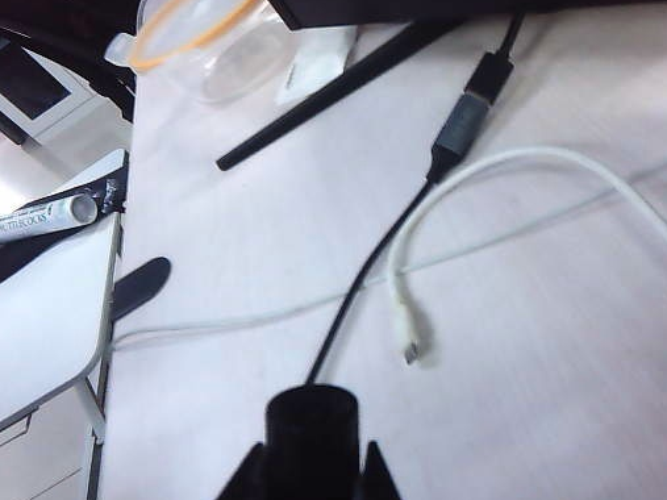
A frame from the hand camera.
In terms of distance to the camera, which is greater: the spot at pixel 95,278 or the spot at pixel 604,471?
The spot at pixel 95,278.
In terms of distance to the camera, which is greater: the spot at pixel 41,223 or the spot at pixel 92,120?
The spot at pixel 92,120.
In terms of distance to the camera, which is greater: the spot at pixel 74,99 or the spot at pixel 221,50?
The spot at pixel 74,99.
I'd like the distance from the camera to the spot at pixel 361,74.
0.46 metres.
Measure the straight-line distance from the spot at pixel 361,74 to the spot at pixel 74,99.
3.16 metres.
